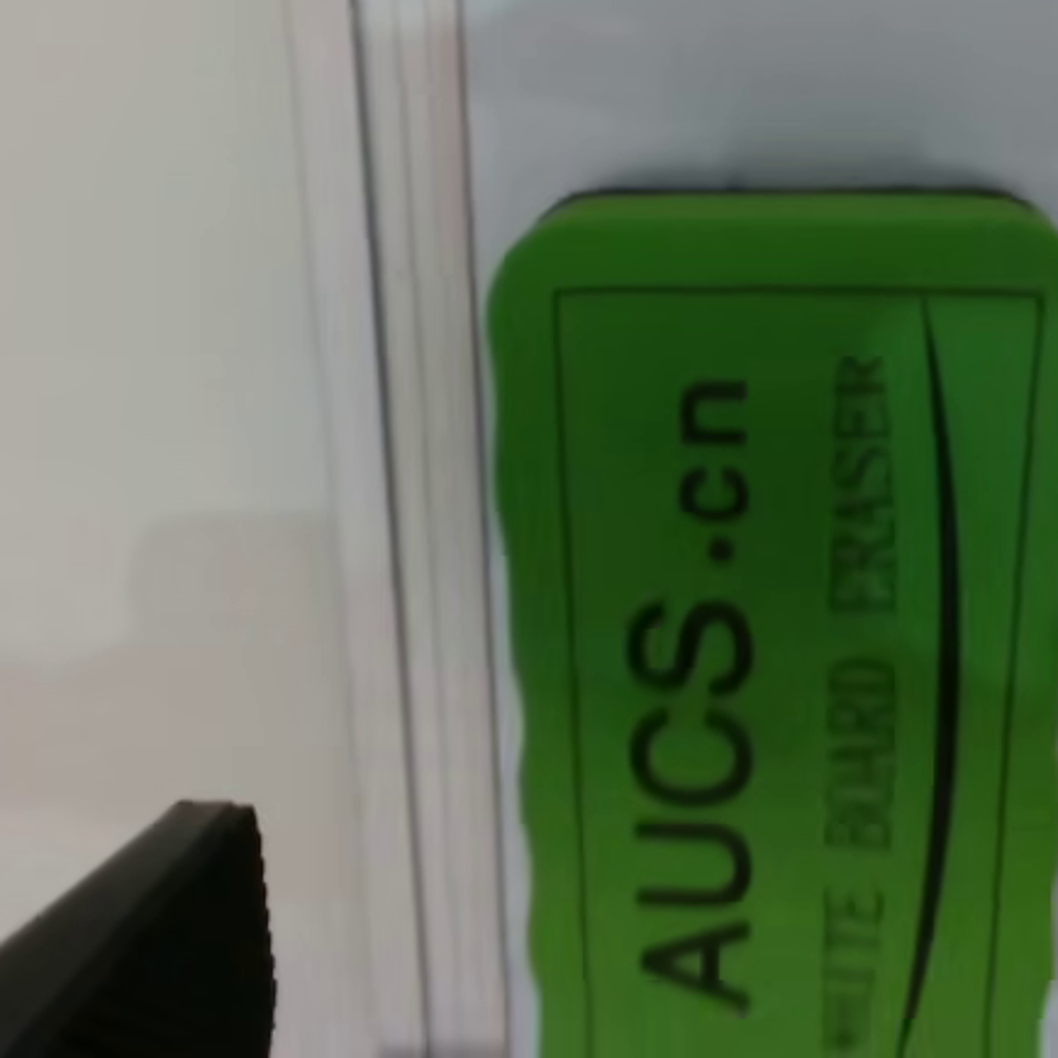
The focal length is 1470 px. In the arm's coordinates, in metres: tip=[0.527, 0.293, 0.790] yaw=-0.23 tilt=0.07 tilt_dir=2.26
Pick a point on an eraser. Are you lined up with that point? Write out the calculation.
Eraser: pixel (798, 617)
Where the gripper would land: (723, 636)
Gap right in the picture ≈ 0.009 m
Gap up in the picture ≈ 0.002 m
Picture right, in the arm's axes = (cos(yaw), sin(yaw)) = (cos(-0.23), sin(-0.23)) = (0.974, -0.228)
Picture up, in the arm's axes = (-sin(yaw), cos(yaw)) = (0.228, 0.974)
Move = gap right × picture right + gap up × picture up = 0.009 × (0.974, -0.228) + 0.002 × (0.228, 0.974) = (0.009, 0.000) m
New position = tip + move = (0.527, 0.293) + (0.009, 0.000) = (0.536, 0.293) m
Length of the move = √(0.009² + 0.000²) = 0.009 m
Lined up (within 0.02 m)? 0.009 < 0.02, so yes
